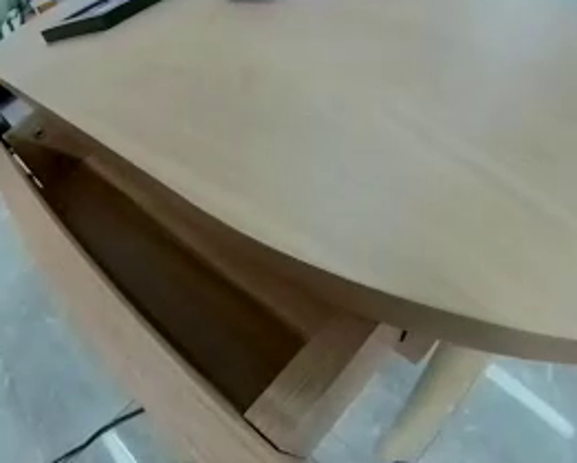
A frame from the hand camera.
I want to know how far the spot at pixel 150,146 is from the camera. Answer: 11.7 cm
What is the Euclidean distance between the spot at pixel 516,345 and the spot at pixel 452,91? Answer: 10.1 cm
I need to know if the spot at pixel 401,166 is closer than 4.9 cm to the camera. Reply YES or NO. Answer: NO
